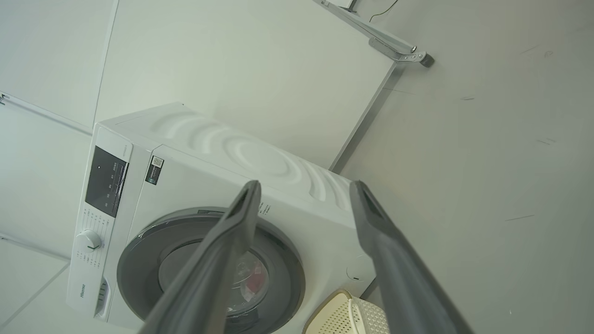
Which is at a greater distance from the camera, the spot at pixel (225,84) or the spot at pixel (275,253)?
The spot at pixel (225,84)
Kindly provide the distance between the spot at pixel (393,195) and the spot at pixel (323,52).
60.9 cm
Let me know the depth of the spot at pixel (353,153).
117.3 cm
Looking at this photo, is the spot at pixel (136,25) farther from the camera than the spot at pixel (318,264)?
Yes
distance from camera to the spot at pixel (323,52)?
88.0 cm
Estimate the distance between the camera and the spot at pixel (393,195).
75.3 cm
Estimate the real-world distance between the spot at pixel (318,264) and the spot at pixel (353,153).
71.3 cm
